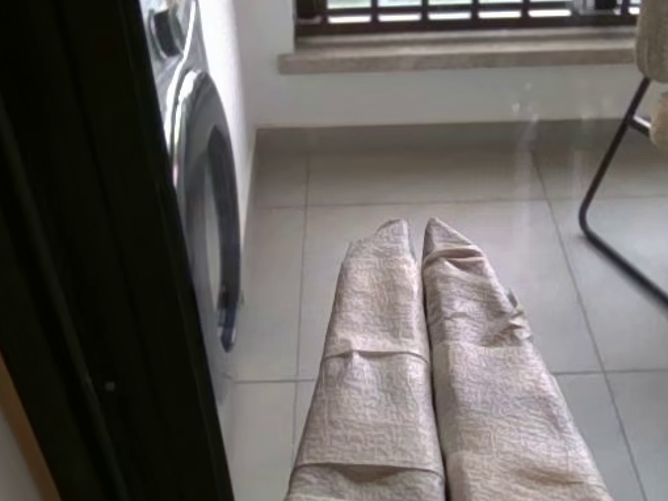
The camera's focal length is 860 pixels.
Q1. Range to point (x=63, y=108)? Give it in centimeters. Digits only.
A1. 51.7

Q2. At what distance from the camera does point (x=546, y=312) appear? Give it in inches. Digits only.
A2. 69.0

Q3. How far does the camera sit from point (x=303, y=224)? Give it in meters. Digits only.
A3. 2.015

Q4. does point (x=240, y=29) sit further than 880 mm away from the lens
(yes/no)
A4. yes

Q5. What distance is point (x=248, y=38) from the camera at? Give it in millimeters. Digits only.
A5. 2105

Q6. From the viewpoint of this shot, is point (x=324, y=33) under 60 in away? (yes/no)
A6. no

